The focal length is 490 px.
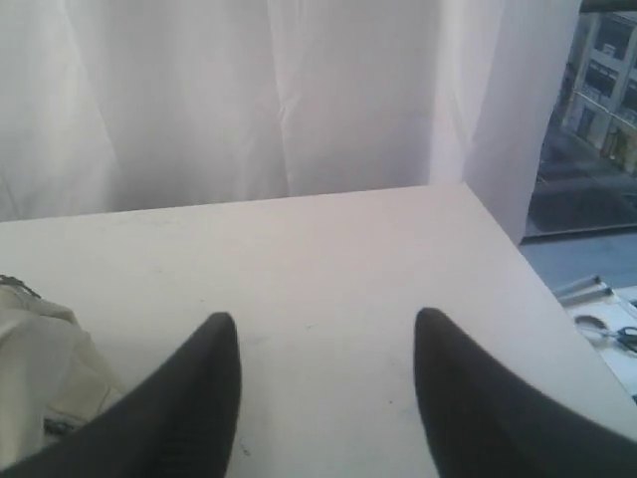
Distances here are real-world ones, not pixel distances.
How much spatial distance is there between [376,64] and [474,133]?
0.592 ft

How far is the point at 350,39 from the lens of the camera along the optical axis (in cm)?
64.5

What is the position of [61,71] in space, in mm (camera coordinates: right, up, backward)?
(-327, 186, -630)

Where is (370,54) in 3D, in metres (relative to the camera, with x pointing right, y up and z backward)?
(0.071, 0.218, -0.660)

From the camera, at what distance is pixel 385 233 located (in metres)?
0.65

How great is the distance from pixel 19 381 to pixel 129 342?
25.1cm

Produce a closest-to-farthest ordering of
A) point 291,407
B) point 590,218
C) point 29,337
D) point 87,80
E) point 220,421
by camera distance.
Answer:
1. point 220,421
2. point 29,337
3. point 291,407
4. point 87,80
5. point 590,218

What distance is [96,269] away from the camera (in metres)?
0.59

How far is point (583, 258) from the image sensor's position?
5.025ft

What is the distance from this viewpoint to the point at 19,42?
23.84 inches

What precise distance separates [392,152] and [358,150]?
5.3cm

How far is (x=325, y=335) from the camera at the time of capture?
50.5 cm

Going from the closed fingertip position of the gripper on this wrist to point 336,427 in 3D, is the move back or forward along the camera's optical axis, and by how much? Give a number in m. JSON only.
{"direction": "forward", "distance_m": 0.300}

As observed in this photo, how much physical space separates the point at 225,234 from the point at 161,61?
23.7 cm

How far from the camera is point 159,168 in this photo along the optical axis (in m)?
0.73

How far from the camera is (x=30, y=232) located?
25.47 inches

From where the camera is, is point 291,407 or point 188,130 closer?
point 291,407

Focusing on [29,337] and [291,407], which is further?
[291,407]

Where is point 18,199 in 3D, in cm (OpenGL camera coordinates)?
(-44.2, 2.6, -73.2)

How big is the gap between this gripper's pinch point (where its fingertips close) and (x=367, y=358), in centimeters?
37.8

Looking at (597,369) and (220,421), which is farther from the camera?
(597,369)

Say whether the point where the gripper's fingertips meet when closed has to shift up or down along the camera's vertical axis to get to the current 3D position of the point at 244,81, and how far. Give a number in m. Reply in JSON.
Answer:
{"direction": "up", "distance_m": 0.217}

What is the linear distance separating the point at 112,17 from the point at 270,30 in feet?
0.62

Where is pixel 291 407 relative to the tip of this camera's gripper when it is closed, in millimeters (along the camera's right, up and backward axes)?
(-25, -135, -315)

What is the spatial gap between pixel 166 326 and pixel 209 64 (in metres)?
0.34

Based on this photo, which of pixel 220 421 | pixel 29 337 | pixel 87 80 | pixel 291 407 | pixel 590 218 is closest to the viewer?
pixel 220 421

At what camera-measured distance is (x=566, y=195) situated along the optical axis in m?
1.83
